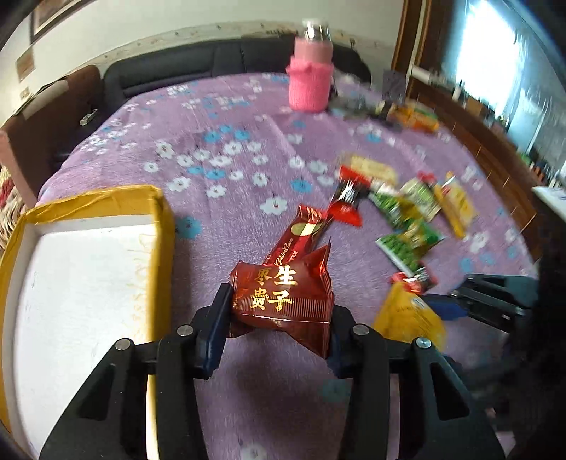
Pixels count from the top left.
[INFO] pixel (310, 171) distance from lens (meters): 0.253
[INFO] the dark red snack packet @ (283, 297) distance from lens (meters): 0.100
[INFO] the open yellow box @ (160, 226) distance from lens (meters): 0.145
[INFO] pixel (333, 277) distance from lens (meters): 0.176
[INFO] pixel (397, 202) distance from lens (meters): 0.204
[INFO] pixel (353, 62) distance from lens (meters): 1.066
